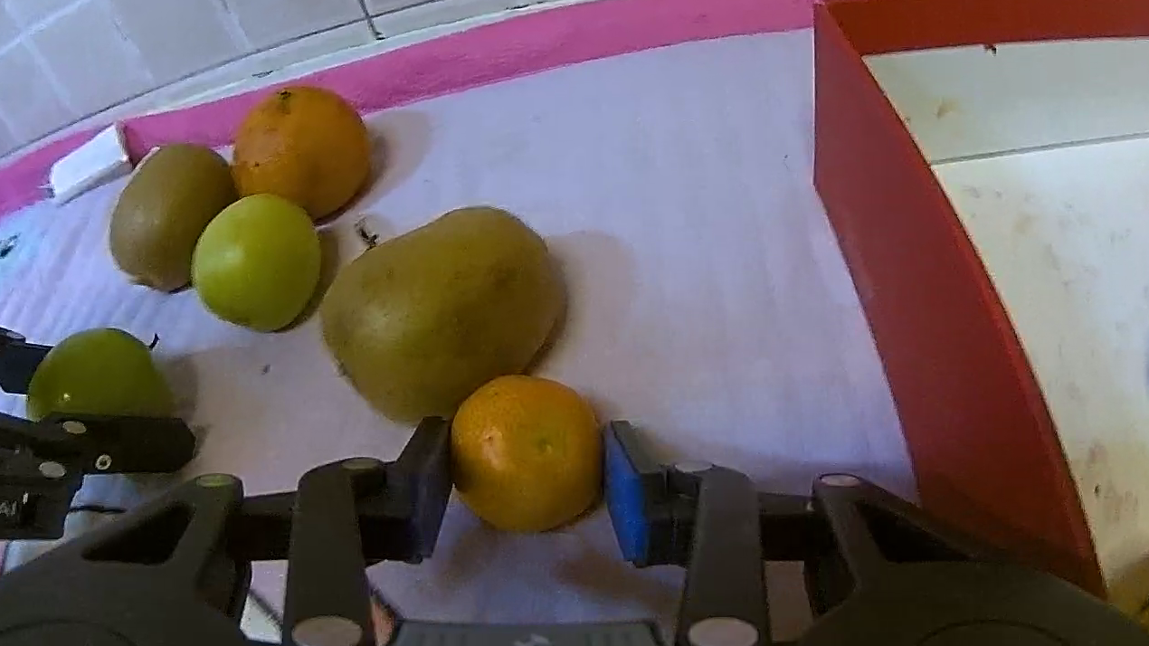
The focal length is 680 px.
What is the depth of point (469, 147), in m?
0.271
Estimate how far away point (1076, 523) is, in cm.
6.8
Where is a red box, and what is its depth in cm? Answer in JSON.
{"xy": [943, 286], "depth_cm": 11.4}
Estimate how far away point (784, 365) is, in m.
0.174
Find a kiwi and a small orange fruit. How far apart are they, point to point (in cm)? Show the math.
Kiwi: at (168, 219), depth ≈ 24.7 cm
Small orange fruit: at (527, 452), depth ≈ 13.3 cm
Offset in the image plane ≈ 15.5 cm
Depth offset = 24.7 − 13.3 = 11.4 cm
Total distance = √(offset in the image plane² + depth offset²) = √(15.5² + 11.4²) = 19.2 cm
